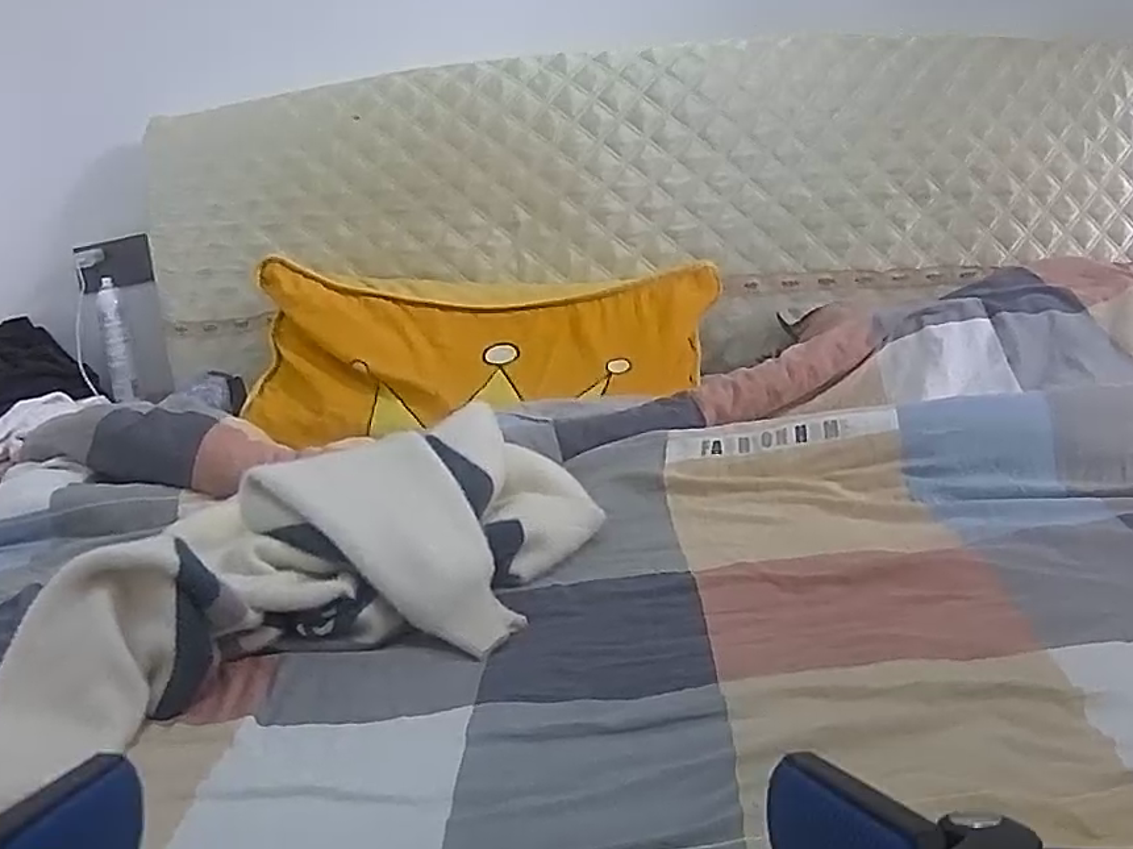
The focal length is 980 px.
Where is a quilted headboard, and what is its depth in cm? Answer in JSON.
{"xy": [824, 169], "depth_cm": 129.1}
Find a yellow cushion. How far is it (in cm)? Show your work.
Position in the image: (363, 353)
Edges: (272, 351), (698, 358)
Size in pixels = √((698 - 272)² + (358 - 351)²) = 426 px
True size ≈ 59.5 cm
Distance from the camera = focal length · true size / size in pixels = 980 · 59.5 / 426 = 136.9 cm
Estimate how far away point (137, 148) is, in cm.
158.2
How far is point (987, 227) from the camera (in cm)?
126.2
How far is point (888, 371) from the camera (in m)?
1.03
